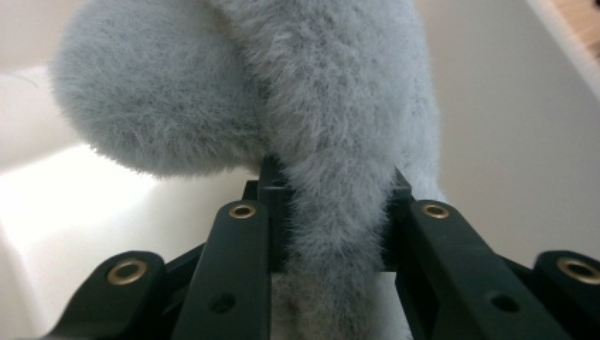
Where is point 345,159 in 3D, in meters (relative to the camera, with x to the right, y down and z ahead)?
(0.013, -0.003, 0.083)

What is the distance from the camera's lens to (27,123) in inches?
6.77

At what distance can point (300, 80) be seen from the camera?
0.082m

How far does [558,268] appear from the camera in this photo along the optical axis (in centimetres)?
6.2

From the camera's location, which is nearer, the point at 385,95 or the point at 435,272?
the point at 435,272

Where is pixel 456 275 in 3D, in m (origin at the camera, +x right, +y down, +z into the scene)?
(0.029, 0.020, 0.057)

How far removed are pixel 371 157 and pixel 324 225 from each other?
2.2 centimetres

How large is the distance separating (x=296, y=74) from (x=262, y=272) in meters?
0.052

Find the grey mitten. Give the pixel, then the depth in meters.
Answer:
(333, 128), 0.082 meters

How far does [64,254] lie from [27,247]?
0.017 metres

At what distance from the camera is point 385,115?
8.5 cm

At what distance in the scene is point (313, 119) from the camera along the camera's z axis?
83 mm

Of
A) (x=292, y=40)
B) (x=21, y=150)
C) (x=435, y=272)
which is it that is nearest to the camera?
(x=435, y=272)

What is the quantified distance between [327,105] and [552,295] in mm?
63

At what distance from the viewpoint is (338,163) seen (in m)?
0.083

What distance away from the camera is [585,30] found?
402mm

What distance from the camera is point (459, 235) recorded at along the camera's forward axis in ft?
0.223

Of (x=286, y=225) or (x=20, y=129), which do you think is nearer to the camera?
(x=286, y=225)
